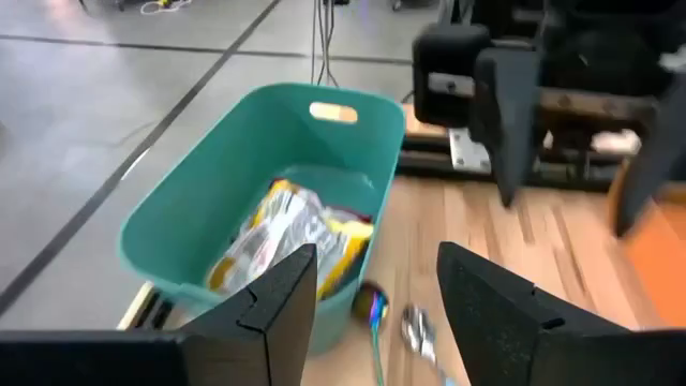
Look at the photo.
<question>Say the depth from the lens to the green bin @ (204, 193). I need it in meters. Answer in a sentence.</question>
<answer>The green bin @ (204, 193) lies at roughly 0.34 metres from the camera.</answer>
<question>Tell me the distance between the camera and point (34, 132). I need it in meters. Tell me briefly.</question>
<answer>The z-distance from the camera to point (34, 132) is 2.01 metres.</answer>
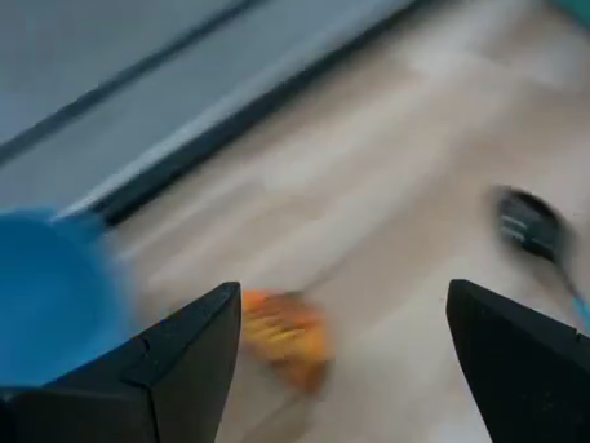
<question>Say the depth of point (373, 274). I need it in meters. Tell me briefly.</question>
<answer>Point (373, 274) lies at roughly 0.30 metres from the camera.</answer>
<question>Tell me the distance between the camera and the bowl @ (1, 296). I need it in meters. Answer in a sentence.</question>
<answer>The z-distance from the camera to the bowl @ (1, 296) is 0.29 metres.</answer>
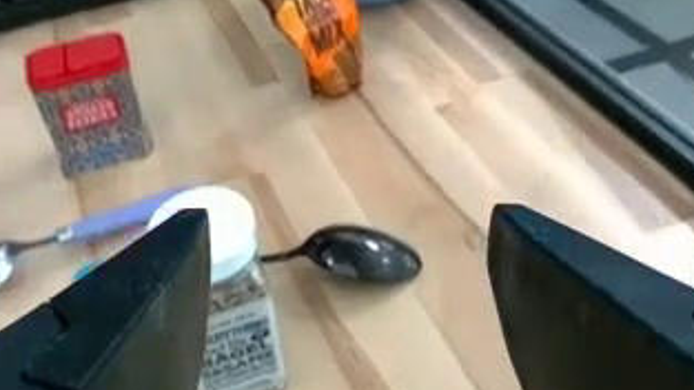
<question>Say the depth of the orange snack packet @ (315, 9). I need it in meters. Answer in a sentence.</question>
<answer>The orange snack packet @ (315, 9) lies at roughly 0.51 metres from the camera.</answer>
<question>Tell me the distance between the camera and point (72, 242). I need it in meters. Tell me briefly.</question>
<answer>The z-distance from the camera to point (72, 242) is 0.44 metres.</answer>
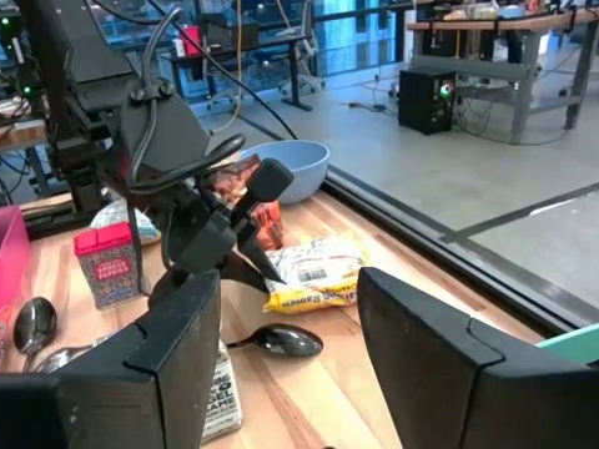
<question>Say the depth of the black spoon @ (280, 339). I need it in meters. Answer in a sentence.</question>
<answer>The black spoon @ (280, 339) lies at roughly 0.37 metres from the camera.</answer>
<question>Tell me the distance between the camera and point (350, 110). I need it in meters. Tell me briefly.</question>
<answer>The z-distance from the camera to point (350, 110) is 4.56 metres.</answer>
